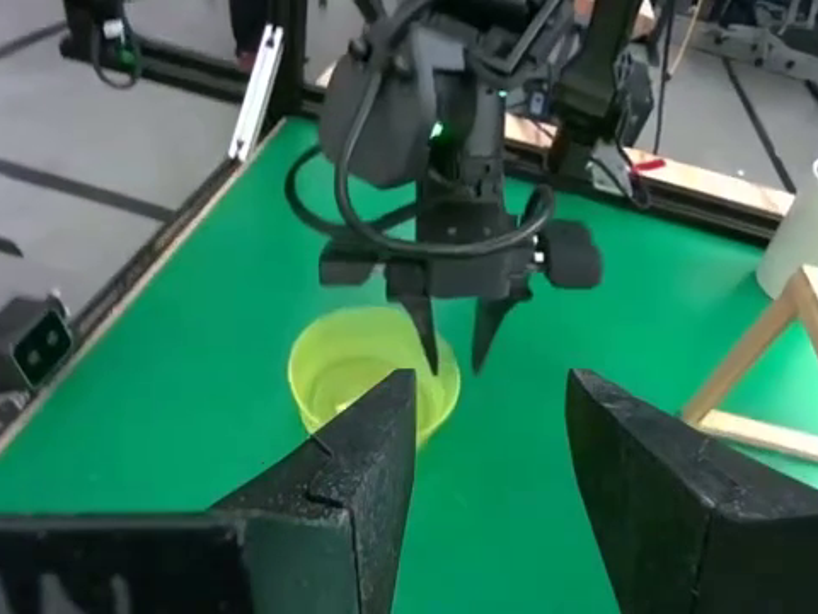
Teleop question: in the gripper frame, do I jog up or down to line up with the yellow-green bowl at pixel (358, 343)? down
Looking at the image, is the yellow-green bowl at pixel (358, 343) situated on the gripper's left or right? left
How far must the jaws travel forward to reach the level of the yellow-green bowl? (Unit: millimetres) 307
